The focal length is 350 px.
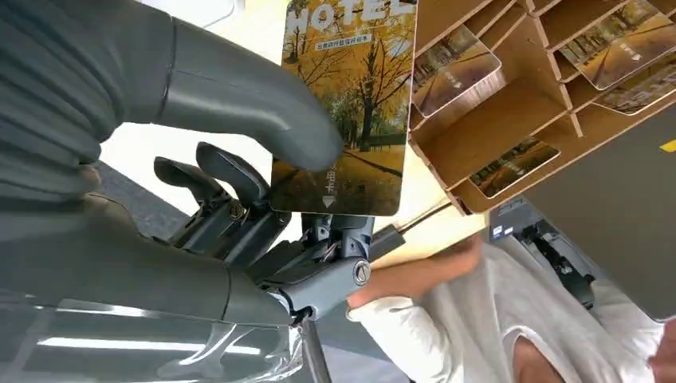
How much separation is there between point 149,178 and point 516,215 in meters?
0.570

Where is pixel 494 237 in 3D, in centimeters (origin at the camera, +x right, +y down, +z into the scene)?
(29.5, 8.2, 65.1)

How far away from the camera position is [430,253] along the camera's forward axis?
638 mm

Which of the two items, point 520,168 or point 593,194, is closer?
point 520,168

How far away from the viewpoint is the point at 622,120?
25.0cm

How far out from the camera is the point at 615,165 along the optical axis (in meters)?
0.376

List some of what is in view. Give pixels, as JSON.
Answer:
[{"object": "autumn-tree printed hotel card", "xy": [351, 112]}]

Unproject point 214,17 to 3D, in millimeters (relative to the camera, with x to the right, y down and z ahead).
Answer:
(-85, -122, 236)

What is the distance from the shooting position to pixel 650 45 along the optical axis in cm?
21.5

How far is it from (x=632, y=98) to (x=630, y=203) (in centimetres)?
16.8

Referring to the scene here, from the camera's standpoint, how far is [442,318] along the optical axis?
60.3 cm

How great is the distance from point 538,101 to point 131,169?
0.345 m

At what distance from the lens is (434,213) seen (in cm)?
52.4

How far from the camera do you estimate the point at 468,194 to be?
0.285 meters

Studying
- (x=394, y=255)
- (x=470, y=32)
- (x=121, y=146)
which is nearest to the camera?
(x=470, y=32)

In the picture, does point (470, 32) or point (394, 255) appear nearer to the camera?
point (470, 32)

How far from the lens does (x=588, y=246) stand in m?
0.326

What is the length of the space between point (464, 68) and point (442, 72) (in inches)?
0.53
